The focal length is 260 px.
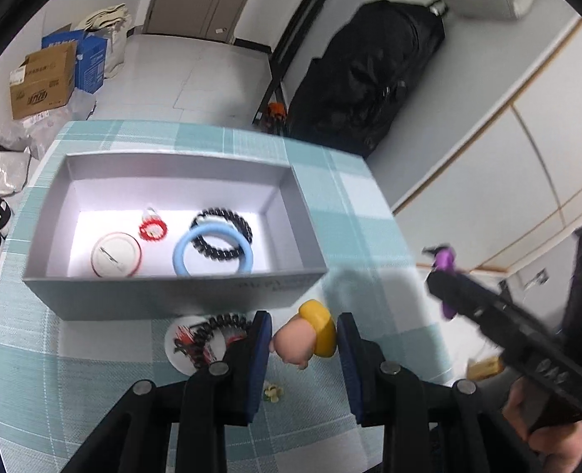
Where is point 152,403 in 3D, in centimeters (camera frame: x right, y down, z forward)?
(-4.3, 4.9, 5.7)

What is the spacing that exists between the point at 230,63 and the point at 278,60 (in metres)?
0.409

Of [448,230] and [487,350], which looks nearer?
[448,230]

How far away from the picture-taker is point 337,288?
227 mm

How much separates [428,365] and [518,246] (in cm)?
113.4

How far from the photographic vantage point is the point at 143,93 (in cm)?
95.1

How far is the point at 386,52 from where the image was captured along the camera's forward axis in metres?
0.345

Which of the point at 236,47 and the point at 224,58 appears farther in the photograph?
the point at 236,47

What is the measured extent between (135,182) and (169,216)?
4.3 centimetres

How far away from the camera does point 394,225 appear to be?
32.3cm

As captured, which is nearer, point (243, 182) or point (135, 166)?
point (135, 166)

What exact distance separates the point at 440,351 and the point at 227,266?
0.242 m

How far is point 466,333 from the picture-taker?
939mm

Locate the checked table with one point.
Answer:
[95, 374]

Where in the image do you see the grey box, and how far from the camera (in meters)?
(170,299), 0.130 meters

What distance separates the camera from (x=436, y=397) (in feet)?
0.197

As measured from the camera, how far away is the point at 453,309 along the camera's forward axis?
0.123 meters

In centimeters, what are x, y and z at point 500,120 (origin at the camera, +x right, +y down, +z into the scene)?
(35.9, -21.6, 30.2)

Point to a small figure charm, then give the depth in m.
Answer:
(303, 337), 0.106 m

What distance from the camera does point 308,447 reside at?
134 millimetres
